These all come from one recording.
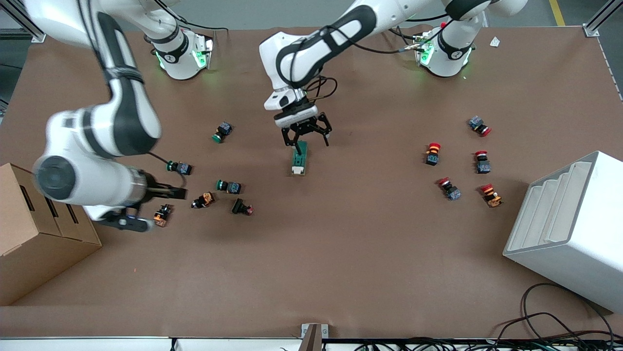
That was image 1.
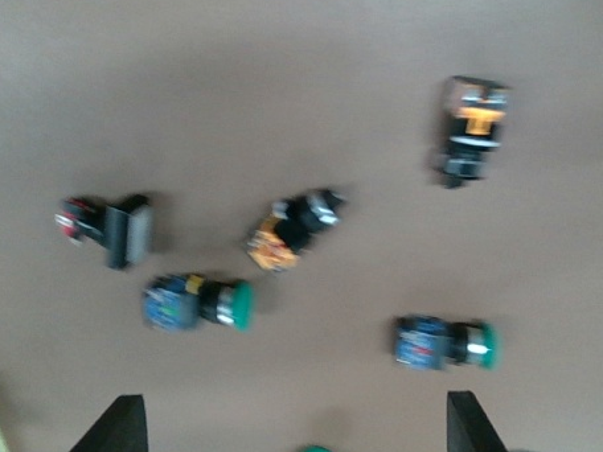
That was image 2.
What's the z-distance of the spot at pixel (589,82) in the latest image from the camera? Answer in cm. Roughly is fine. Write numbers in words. thirty-five centimetres
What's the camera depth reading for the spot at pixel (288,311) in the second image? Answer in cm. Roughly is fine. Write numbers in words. forty-three centimetres
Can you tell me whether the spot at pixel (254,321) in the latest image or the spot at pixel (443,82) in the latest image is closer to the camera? the spot at pixel (443,82) in the latest image
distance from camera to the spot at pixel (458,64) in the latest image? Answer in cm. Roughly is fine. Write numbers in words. thirty-five centimetres
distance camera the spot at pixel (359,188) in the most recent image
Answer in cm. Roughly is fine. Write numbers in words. thirty-eight centimetres
